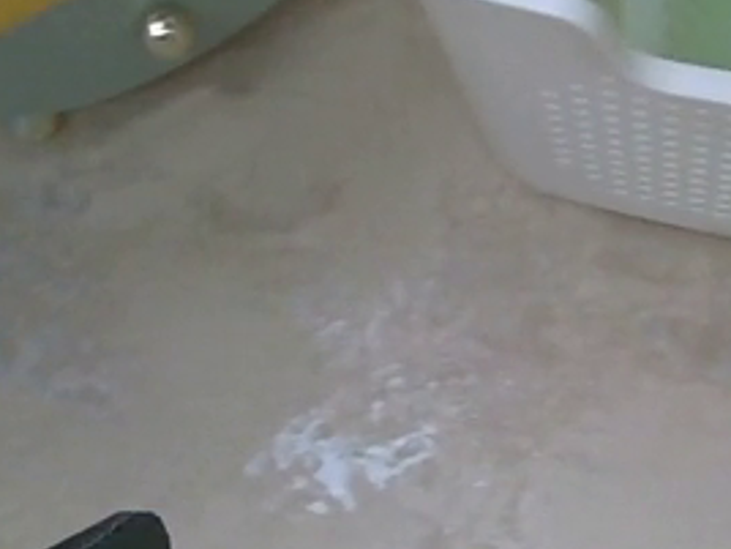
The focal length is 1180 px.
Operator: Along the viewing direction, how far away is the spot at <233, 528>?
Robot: approx. 49.9 centimeters
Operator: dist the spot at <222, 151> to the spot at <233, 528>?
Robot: approx. 16.9 centimeters
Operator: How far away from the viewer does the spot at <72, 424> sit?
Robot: approx. 53.1 centimeters
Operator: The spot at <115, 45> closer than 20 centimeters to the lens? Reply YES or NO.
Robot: NO
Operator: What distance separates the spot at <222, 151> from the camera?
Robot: approx. 55.3 centimeters
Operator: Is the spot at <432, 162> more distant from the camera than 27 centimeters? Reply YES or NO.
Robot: YES
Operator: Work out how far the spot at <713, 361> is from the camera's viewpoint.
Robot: approx. 47.0 centimeters
